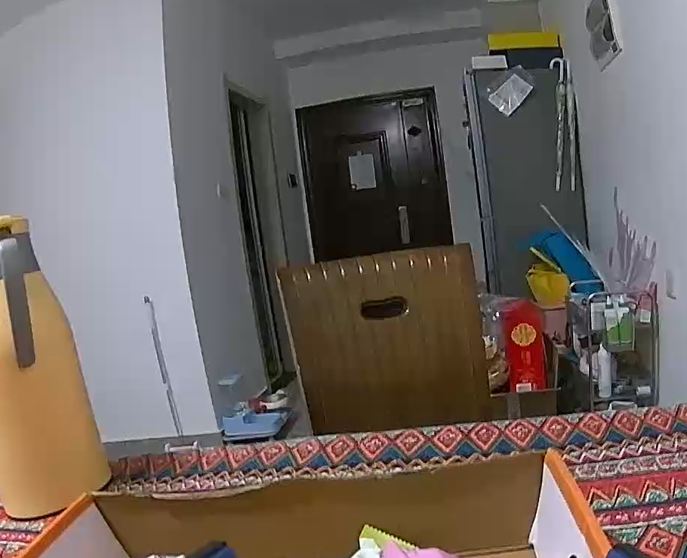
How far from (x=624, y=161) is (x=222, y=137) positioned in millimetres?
2294

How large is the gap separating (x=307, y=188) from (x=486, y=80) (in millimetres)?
2324

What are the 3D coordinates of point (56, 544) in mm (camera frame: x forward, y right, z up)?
(301, -193, -156)

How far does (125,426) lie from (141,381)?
29.6 centimetres

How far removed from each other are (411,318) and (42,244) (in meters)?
2.568

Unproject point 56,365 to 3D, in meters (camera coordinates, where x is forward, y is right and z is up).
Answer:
(0.522, -0.297, -0.071)

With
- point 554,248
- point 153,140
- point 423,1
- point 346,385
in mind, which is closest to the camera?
point 346,385

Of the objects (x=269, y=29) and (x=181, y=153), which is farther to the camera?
(x=269, y=29)

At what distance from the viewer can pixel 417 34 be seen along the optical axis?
4294mm

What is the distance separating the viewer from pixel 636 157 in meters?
1.826

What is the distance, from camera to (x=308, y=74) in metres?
4.681

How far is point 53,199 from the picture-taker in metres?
2.819

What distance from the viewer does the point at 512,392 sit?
1681mm

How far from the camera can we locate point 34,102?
2785 mm

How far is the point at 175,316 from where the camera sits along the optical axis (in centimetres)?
276.4

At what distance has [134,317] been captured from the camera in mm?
2805

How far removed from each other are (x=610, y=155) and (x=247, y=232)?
233.4 cm

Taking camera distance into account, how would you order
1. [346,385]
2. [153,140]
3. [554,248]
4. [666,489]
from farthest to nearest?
1. [153,140]
2. [554,248]
3. [346,385]
4. [666,489]

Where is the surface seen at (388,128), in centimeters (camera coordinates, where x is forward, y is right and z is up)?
(467.6, 34.5, 129.0)

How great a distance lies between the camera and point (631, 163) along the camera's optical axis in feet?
6.140

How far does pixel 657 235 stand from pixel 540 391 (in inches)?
26.50

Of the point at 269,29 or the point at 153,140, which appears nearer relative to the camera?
the point at 153,140
